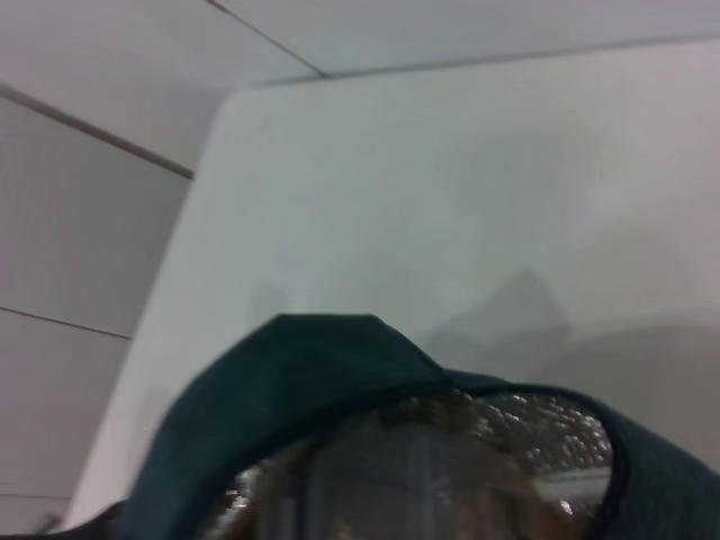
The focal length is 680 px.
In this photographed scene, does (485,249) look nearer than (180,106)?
Yes

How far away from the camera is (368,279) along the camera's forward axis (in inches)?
18.22

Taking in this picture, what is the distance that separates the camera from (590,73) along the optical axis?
1.286 feet

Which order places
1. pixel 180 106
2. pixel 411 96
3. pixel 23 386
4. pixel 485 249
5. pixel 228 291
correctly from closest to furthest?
pixel 485 249 < pixel 411 96 < pixel 228 291 < pixel 180 106 < pixel 23 386

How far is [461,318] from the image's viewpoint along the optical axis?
15.74 inches

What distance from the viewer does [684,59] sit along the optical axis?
0.355 m

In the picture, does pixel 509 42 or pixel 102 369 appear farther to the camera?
pixel 102 369

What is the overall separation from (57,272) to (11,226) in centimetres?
11.0

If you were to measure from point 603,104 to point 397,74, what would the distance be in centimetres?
17.2

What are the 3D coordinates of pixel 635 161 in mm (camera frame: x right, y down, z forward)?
(139, -57, 356)

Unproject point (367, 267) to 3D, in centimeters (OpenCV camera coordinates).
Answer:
(0.0, -0.3, 46.7)

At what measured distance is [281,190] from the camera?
1.845ft

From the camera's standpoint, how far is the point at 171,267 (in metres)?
0.663

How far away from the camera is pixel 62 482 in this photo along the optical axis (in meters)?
1.318

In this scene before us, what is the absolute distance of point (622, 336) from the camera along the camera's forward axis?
1.087 ft

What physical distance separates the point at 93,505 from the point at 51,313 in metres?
0.609

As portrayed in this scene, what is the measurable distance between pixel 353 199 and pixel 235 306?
147mm

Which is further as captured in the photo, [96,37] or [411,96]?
[96,37]

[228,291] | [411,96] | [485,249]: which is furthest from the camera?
[228,291]

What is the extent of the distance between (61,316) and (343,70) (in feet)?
2.923

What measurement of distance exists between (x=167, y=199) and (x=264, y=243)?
769mm

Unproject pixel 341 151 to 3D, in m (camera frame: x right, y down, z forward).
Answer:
(-0.020, -0.093, 0.523)

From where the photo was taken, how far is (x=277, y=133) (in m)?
0.590
